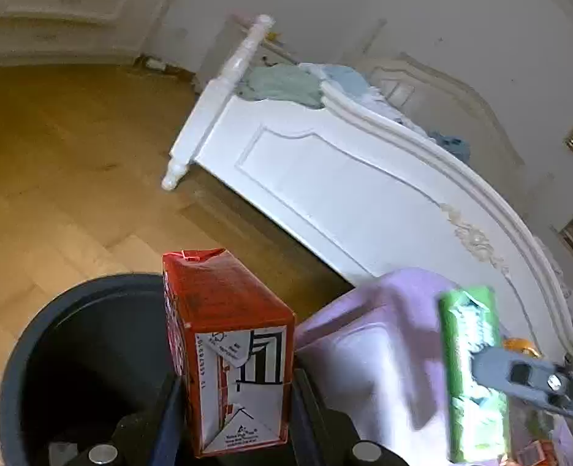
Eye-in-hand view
Is the separation between the red drink carton and the camera under 0.05 m? Answer yes or no.
No.
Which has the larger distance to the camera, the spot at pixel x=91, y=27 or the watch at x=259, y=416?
No watch in view.
What distance is the spot at pixel x=51, y=26 from the camera at? Answer in metres. Number only.
1.30
Of the spot at pixel x=145, y=38 and the spot at pixel x=437, y=22, which sits deeper in the scene?
spot at pixel x=437, y=22
From the spot at pixel x=207, y=209, how far is the white bed at x=342, y=175? Answer in metres. Number only.
0.47
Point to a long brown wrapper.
Not in this picture.
